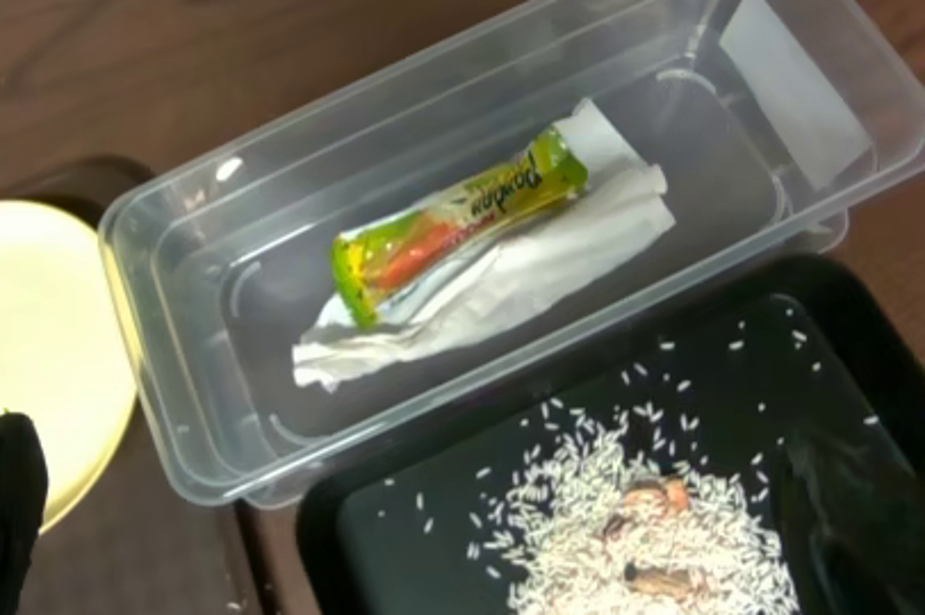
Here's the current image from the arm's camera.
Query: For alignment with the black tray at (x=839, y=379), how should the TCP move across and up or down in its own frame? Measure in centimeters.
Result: right 20.4 cm, down 14.1 cm
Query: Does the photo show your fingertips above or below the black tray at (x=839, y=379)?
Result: below
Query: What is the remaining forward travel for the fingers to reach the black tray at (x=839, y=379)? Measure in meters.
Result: approximately 0.209 m
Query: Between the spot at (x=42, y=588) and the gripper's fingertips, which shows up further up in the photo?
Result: the gripper's fingertips
